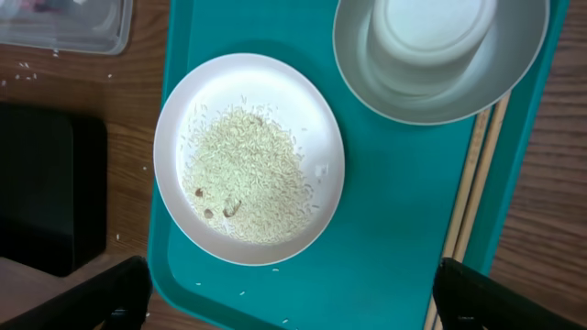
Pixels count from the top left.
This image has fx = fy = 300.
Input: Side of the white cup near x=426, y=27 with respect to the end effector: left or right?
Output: right
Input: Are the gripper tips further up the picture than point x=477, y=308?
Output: yes
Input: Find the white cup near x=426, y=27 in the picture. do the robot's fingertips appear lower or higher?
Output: lower
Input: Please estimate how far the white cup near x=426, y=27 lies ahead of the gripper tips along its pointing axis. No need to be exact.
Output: about 9 centimetres
